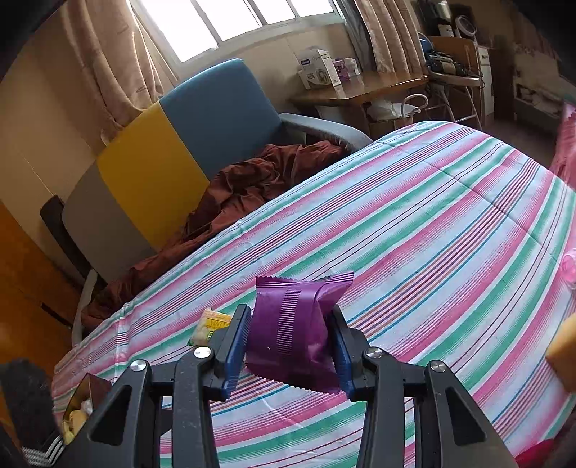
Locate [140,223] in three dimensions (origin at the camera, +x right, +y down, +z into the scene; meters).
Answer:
(-0.617, -0.122, 0.778)

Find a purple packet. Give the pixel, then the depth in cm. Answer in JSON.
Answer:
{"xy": [295, 324], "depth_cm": 8.9}

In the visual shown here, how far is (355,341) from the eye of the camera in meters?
0.082

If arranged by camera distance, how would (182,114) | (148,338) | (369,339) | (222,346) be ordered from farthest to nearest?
1. (182,114)
2. (148,338)
3. (369,339)
4. (222,346)

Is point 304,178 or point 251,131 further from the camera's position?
point 251,131

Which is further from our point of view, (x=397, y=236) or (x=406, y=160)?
(x=406, y=160)

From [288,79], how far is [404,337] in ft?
4.135

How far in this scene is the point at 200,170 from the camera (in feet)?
2.511

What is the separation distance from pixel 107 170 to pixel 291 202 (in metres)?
0.839

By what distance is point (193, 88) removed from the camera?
0.620 m

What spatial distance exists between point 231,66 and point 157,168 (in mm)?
502

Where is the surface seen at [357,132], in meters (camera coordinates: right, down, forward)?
(0.180, -0.307, 0.487)

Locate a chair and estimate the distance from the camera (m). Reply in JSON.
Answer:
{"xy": [216, 104], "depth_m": 0.673}

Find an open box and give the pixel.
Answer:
(83, 407)

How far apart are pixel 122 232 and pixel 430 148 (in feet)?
3.566

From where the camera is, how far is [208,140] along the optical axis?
723mm

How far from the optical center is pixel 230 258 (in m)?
0.341

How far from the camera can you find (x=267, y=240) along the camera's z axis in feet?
1.095

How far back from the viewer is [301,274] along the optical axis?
271 mm

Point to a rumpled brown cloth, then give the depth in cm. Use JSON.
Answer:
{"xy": [245, 187], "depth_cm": 53.3}

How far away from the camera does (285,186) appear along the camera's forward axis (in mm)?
545
